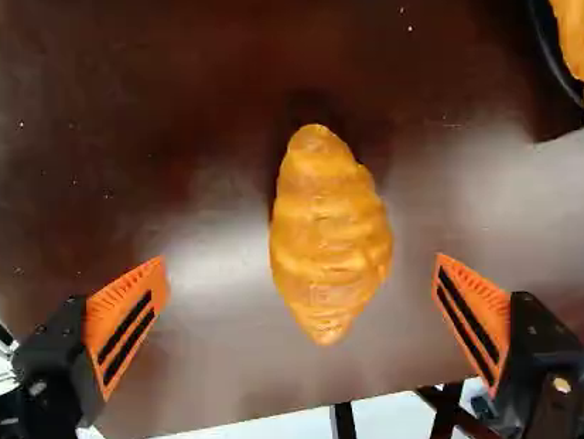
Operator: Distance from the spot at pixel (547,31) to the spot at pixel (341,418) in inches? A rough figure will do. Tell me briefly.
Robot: Roughly 21 inches.
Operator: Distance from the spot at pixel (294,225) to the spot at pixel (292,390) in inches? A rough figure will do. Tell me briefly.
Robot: Roughly 8 inches.
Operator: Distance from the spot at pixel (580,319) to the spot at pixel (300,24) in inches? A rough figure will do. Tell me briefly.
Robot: Roughly 12 inches.
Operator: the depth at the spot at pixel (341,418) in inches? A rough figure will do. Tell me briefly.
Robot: That's 21 inches.
